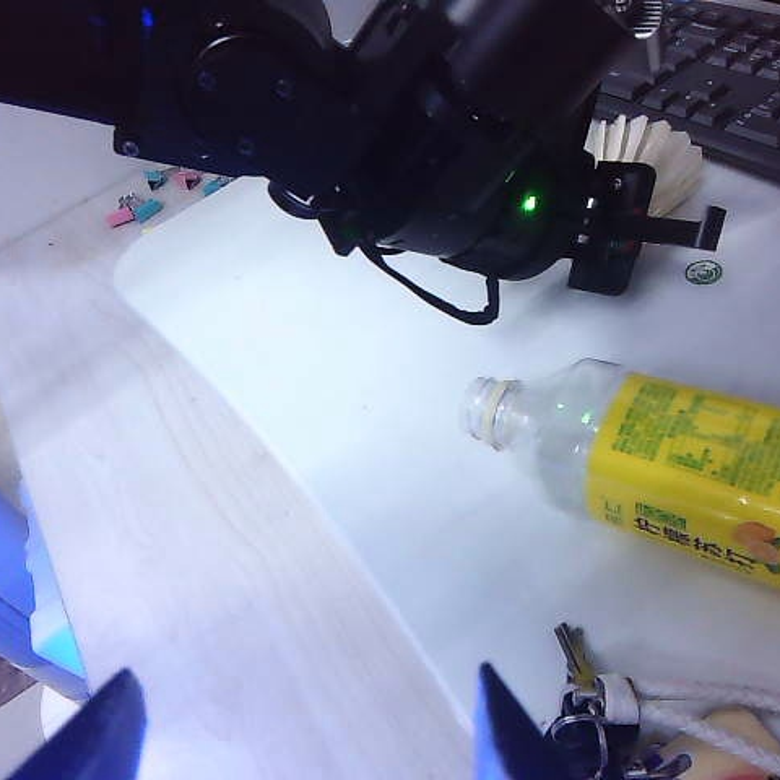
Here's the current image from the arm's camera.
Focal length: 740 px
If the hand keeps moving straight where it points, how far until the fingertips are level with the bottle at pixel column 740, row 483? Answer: 14.1 centimetres along the approach axis.
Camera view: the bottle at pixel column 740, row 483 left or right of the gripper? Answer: Right, I think.
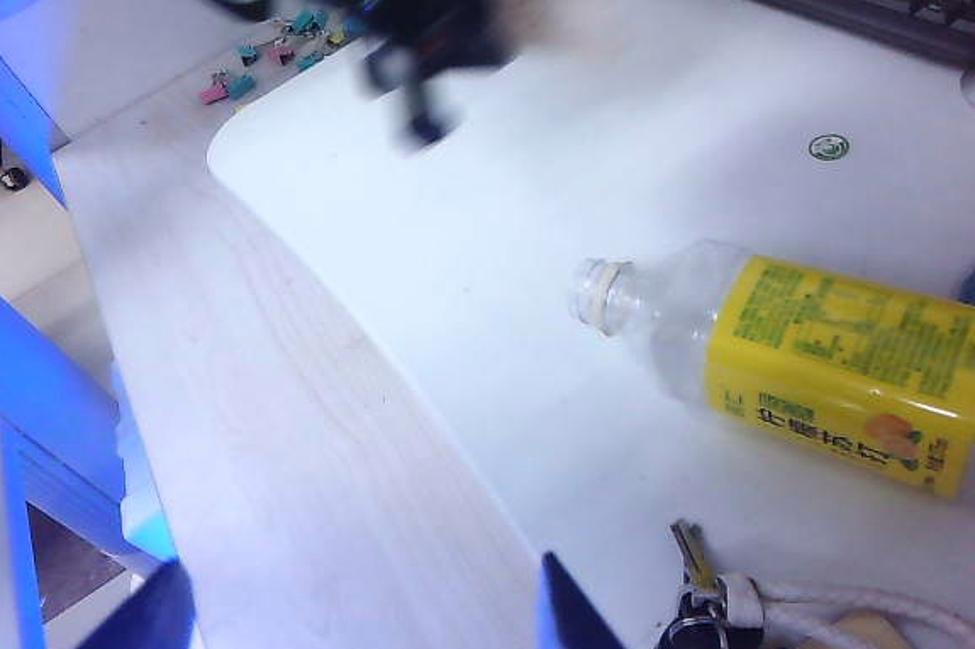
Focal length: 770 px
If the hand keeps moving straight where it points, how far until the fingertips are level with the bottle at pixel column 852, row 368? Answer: 13.8 centimetres along the approach axis.
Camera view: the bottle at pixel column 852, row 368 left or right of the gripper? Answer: Right, I think.
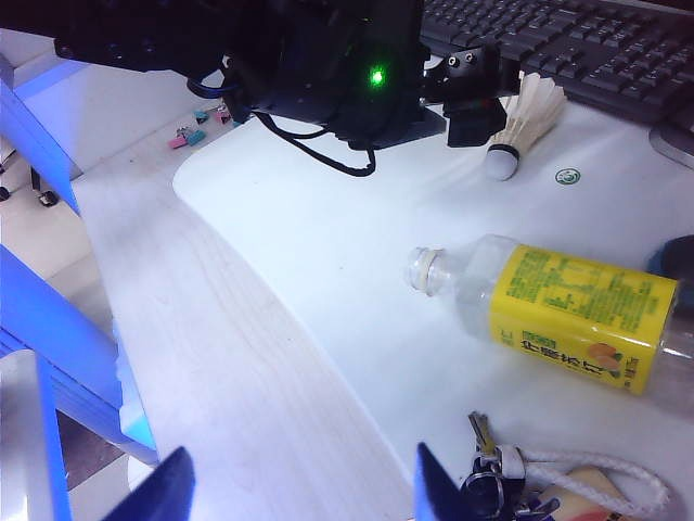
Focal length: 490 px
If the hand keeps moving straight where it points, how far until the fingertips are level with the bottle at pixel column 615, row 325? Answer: 13.5 centimetres along the approach axis.
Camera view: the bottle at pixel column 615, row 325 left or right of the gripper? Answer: Right, I think.
